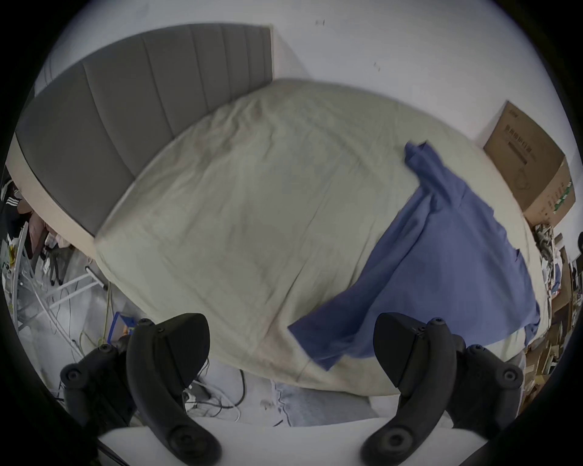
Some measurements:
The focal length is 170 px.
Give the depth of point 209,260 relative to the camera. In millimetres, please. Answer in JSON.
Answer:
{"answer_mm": 187}
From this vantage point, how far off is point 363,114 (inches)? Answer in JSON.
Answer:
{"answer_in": 16.9}
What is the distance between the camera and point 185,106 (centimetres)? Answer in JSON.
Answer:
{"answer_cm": 33.3}
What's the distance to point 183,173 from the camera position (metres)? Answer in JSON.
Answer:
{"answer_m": 0.267}
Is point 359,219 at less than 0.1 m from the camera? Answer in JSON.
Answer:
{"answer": false}
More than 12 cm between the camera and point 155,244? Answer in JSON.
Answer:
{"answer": true}
